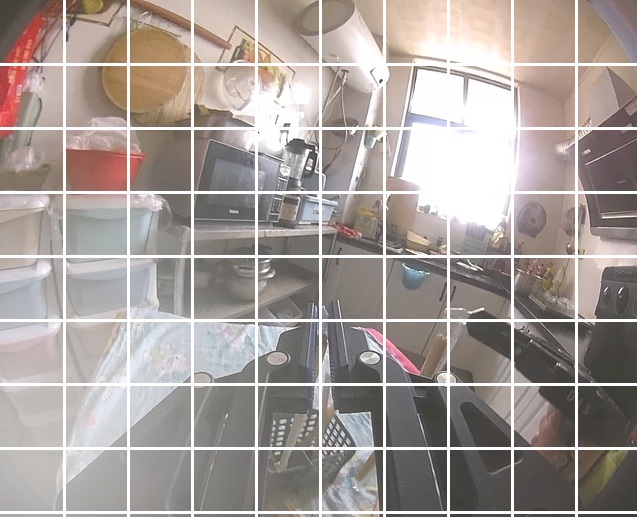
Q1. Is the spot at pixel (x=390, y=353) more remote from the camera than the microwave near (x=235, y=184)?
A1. No

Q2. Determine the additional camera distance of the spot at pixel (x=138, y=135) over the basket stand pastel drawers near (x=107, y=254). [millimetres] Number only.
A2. 190

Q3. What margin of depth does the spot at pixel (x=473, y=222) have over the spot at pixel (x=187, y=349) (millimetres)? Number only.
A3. 1267

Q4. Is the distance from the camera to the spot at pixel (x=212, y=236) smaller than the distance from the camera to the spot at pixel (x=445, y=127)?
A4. Yes

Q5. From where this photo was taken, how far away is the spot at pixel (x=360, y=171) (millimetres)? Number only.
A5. 1992

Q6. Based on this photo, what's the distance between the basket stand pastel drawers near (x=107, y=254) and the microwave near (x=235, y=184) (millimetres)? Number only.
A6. 490

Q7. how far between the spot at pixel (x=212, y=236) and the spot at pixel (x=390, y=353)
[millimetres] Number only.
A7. 660

